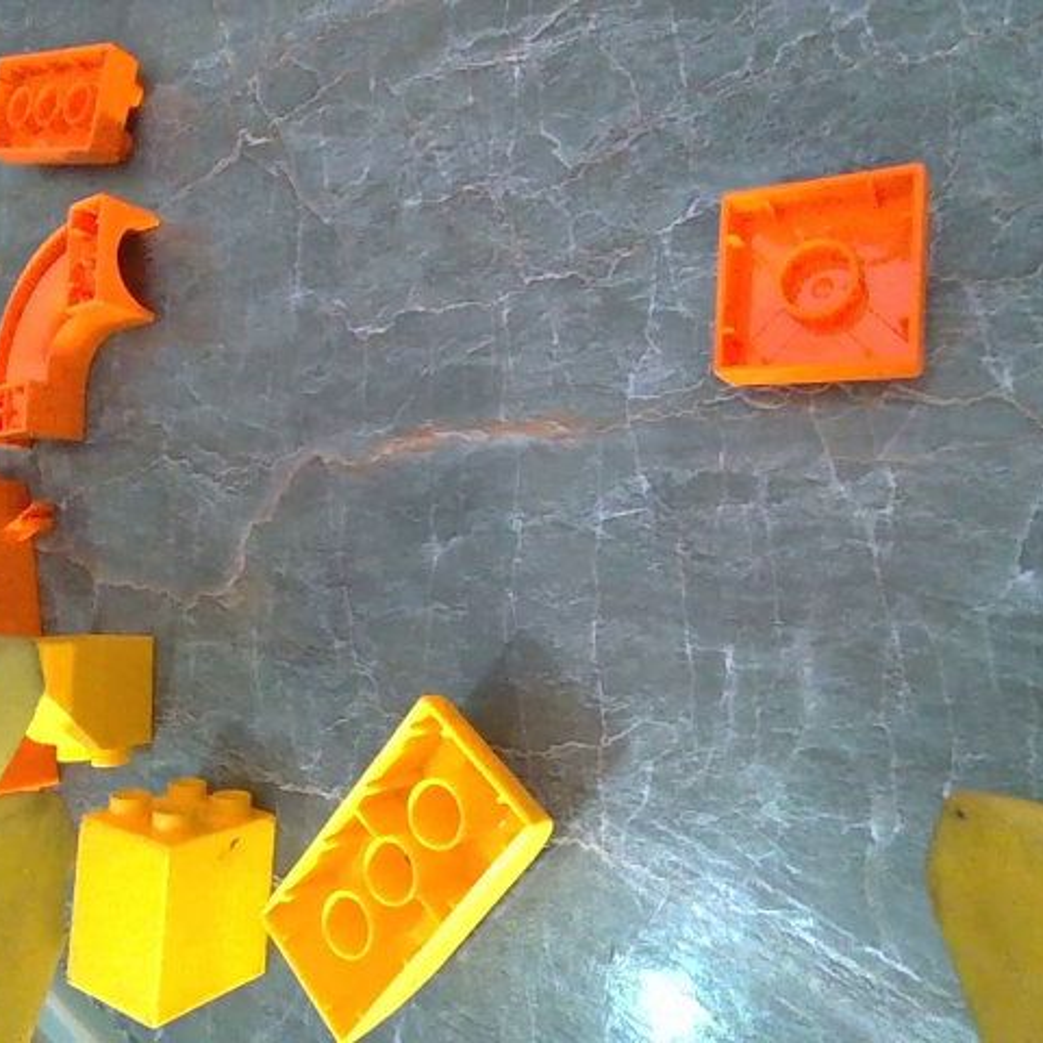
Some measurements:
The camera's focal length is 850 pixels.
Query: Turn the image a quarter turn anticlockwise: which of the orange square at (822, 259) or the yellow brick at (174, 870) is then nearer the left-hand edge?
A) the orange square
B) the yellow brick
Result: A
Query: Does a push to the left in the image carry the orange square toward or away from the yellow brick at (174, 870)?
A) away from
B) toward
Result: B
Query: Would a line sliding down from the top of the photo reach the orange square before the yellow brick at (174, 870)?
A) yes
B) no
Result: A
